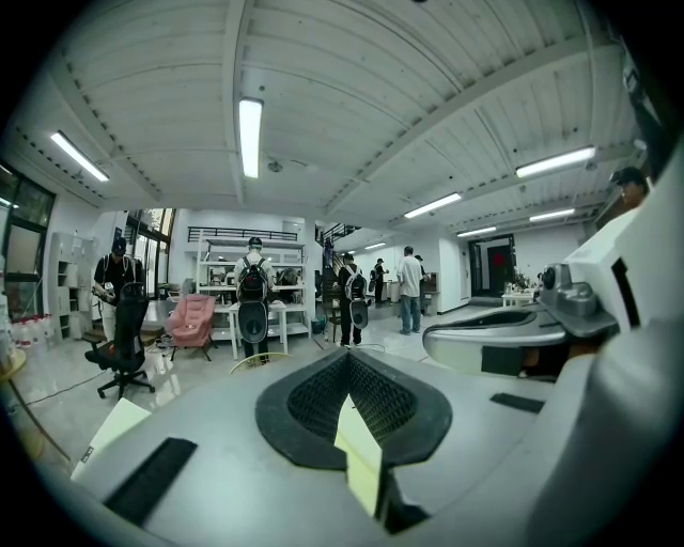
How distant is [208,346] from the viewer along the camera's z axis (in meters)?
1.955

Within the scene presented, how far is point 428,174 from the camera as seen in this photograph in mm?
2237

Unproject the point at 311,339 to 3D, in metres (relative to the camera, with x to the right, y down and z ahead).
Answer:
(-0.706, 1.268, 2.805)

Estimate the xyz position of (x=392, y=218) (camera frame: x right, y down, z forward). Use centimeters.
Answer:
(122.1, -149.7, 430.8)

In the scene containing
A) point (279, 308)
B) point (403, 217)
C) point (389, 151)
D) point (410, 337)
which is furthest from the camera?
point (403, 217)

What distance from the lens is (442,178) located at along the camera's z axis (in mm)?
2301

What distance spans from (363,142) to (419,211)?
66.73 inches

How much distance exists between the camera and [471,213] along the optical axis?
11.447 ft

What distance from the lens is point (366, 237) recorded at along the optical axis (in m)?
5.969

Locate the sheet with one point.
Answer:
(358, 450)

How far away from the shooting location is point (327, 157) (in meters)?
1.944

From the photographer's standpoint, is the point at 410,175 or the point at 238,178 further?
the point at 410,175

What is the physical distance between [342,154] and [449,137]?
139.7 centimetres

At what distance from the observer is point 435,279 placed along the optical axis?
441.9cm

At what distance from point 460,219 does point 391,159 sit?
3.513m

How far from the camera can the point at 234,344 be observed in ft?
5.854

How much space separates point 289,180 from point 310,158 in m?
0.710
